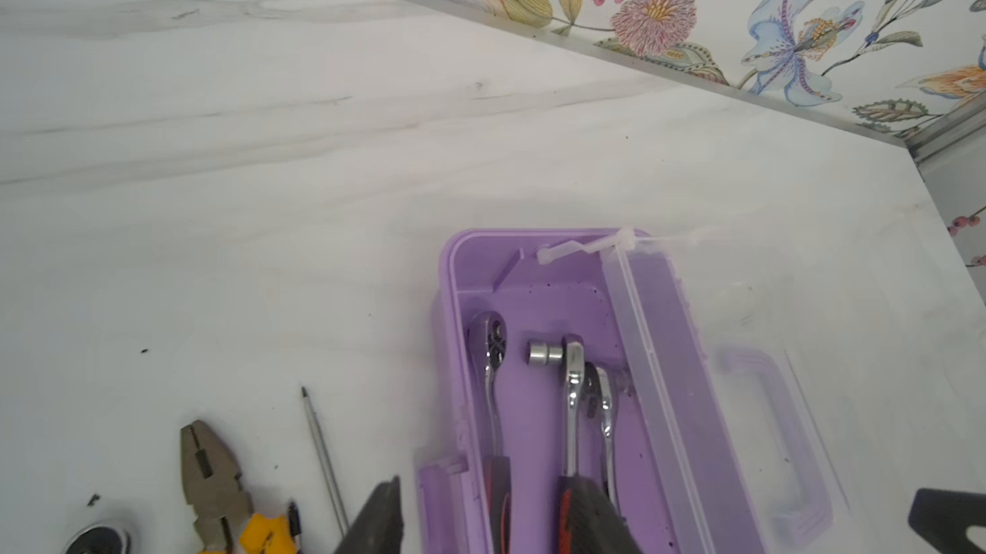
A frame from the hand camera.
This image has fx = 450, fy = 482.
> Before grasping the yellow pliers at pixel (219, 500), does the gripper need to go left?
yes
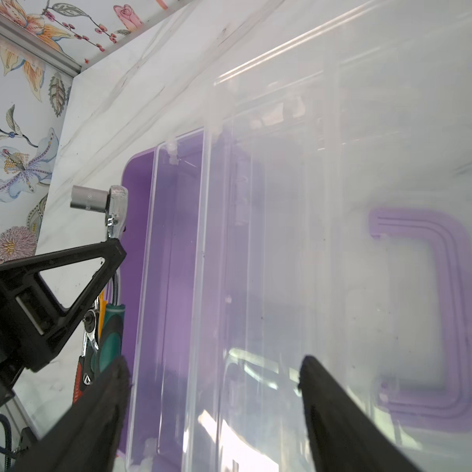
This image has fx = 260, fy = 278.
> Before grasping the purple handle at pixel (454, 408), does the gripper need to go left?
no
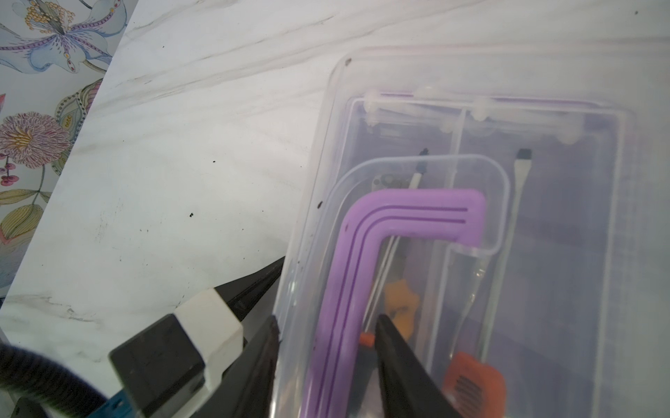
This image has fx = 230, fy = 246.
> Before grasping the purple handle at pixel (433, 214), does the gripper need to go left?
no
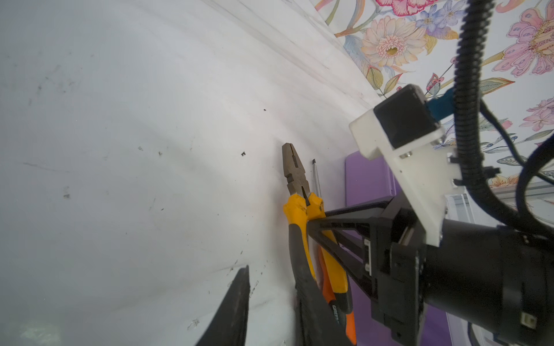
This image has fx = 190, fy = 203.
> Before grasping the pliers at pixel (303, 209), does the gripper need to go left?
no
